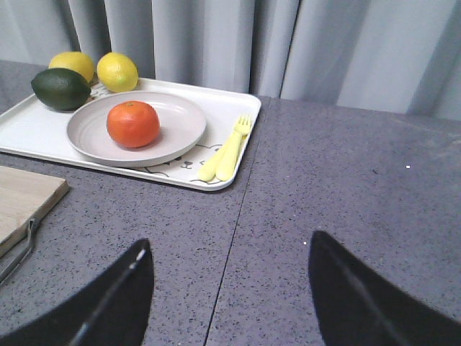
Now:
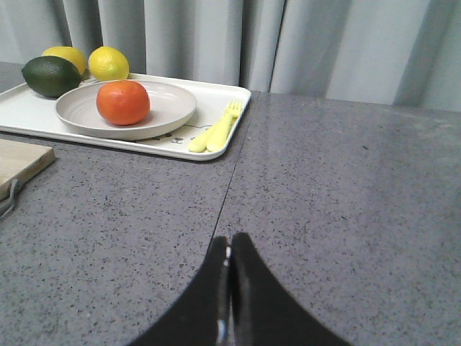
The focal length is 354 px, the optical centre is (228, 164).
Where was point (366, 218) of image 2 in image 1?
[371, 263]
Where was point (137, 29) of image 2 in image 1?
[146, 29]
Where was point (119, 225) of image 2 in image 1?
hidden
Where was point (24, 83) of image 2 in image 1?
[34, 94]
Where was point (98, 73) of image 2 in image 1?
[107, 82]
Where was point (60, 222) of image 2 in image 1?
[76, 267]
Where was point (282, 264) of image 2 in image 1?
[286, 319]
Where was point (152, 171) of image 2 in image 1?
[162, 204]
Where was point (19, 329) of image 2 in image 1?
out of view
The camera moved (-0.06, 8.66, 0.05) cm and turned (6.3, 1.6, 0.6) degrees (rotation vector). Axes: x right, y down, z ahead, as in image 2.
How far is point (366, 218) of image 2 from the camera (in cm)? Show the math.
Match in image 1: (371, 263)
Lens distortion: small
With the camera's turn undone = (371, 263) rotated by (-6.3, -1.6, -0.6) degrees = (366, 304)
Parallax in y = 304 - 218 = 86 px
Pixels from centre = 304 - 164 = 140 px
Depth = (focal length * move down - pixels from centre * move ahead) / parallax = (354 * 8.66 - 140 * 0.05) / 86 = (3065.64 - 7) / 86 = 3058.64 / 86 = 35.6 cm
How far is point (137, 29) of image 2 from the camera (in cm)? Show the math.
Match in image 1: (146, 29)
Lens distortion: small
With the camera's turn undone = (146, 29) rotated by (-6.3, -1.6, -0.6) degrees = (137, 72)
Parallax in y = 72 - 29 = 43 px
Pixels from centre = 72 - 164 = -92 px
Depth = (focal length * move down - pixels from centre * move ahead) / parallax = (354 * 8.66 - (-92) * 0.05) / 43 = (3065.64 - (-4.6)) / 43 = 3070.24 / 43 = 71.4 cm
